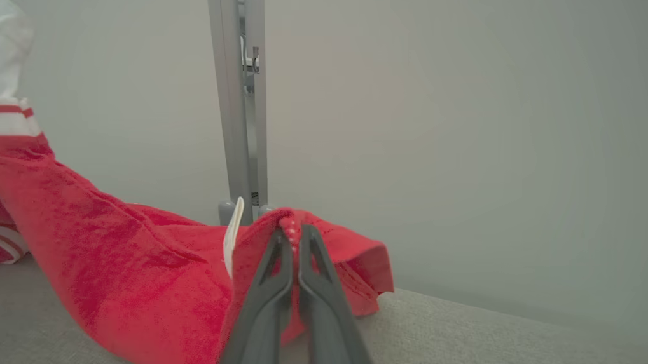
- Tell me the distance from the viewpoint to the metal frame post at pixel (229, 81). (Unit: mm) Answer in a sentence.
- Measured from the camera, the metal frame post at pixel (229, 81) is 443 mm away.
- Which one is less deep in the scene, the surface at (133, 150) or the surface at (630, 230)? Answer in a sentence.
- In the depth comparison of the surface at (133, 150) and the surface at (630, 230), the closer one is the surface at (630, 230).
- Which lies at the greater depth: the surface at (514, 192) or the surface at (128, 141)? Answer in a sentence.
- Between the surface at (514, 192) and the surface at (128, 141), the object deeper in the scene is the surface at (128, 141).
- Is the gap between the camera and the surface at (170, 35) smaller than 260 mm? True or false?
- false
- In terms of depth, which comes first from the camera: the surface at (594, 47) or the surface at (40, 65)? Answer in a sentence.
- Comparing the surface at (594, 47) with the surface at (40, 65), the nearer to the camera is the surface at (594, 47).
